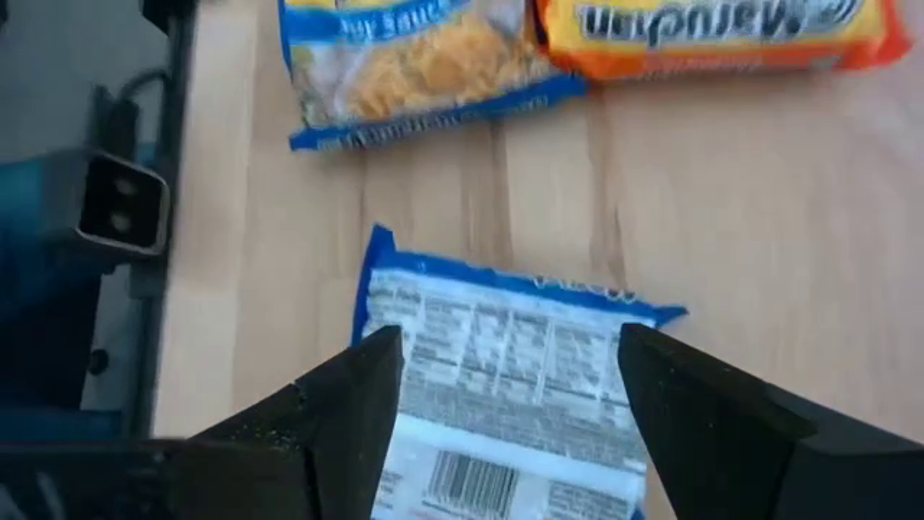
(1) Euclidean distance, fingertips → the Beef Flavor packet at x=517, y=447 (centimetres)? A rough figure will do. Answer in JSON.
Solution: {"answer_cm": 7}
